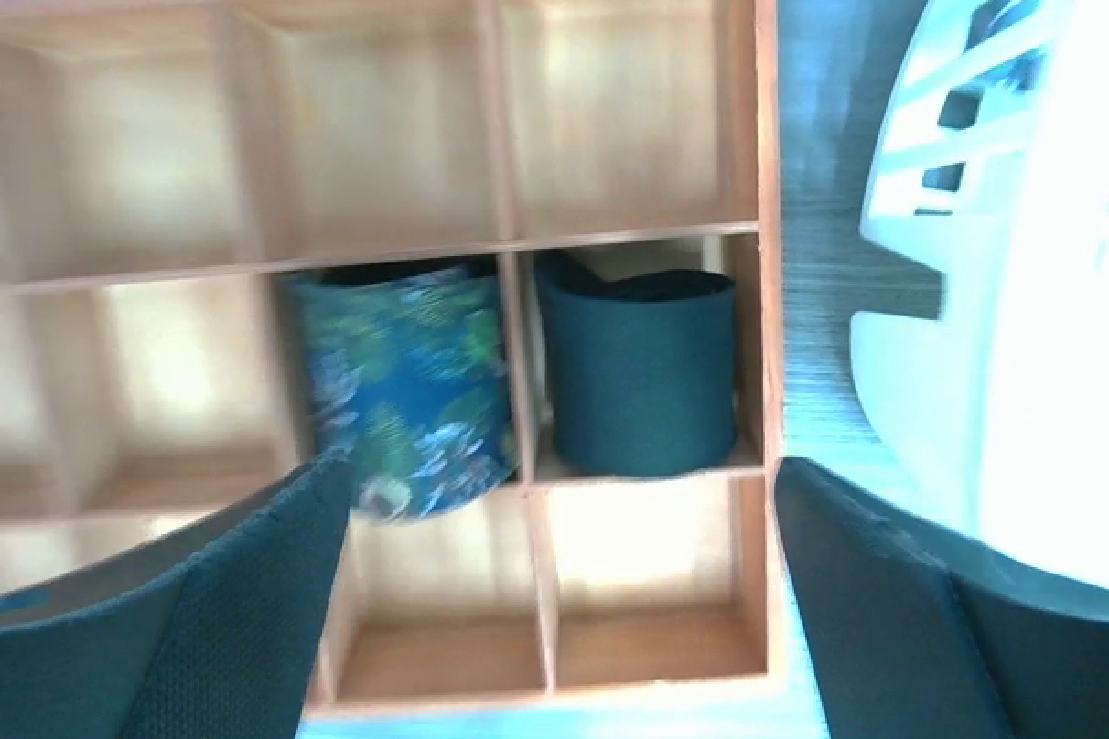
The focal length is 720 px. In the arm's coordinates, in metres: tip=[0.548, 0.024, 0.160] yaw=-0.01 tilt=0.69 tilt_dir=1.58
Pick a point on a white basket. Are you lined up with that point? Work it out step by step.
White basket: pixel (1007, 401)
Where the gripper would land if it went straight down: (576, 385)
Gap right in the picture: about 0.080 m
Gap up in the picture: about 0.018 m (measured in the arm's xy plane; from this camera angle, the point appears below the landing spot)
Picture right, in the arm's axes = (cos(yaw), sin(yaw)) = (cos(-0.01), sin(-0.01)) = (1.000, -0.010)
Picture up, in the arm's axes = (-sin(yaw), cos(yaw)) = (0.010, 1.000)
Move = gap right * picture right + gap up * picture up = 0.080 * (1.000, -0.010) + 0.018 * (0.010, 1.000) = (0.080, 0.017) m
Target = tip + move = (0.548, 0.024) + (0.080, 0.017) = (0.628, 0.041) m
Length of the move = sqrt(0.080^2 + 0.017^2) = 0.082 m
Lined up (within 0.02 m)? 0.082 >= 0.02, so no
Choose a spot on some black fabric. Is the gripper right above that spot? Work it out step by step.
Black fabric: pixel (641, 350)
Where the gripper would land if it went straight down: (576, 385)
Gap right in the picture: about 0.021 m
Gap up in the picture: about 0.013 m
Picture right, in the arm's axes = (cos(yaw), sin(yaw)) = (cos(-0.01), sin(-0.01)) = (1.000, -0.010)
Picture up, in the arm's axes = (-sin(yaw), cos(yaw)) = (0.010, 1.000)
Move = gap right * picture right + gap up * picture up = 0.021 * (1.000, -0.010) + 0.013 * (0.010, 1.000) = (0.021, 0.013) m
Target = tip + move = (0.548, 0.024) + (0.021, 0.013) = (0.569, 0.037) m
Length of the move = sqrt(0.021^2 + 0.013^2) = 0.025 m
Lined up (within 0.02 m)? 0.025 >= 0.02, so no
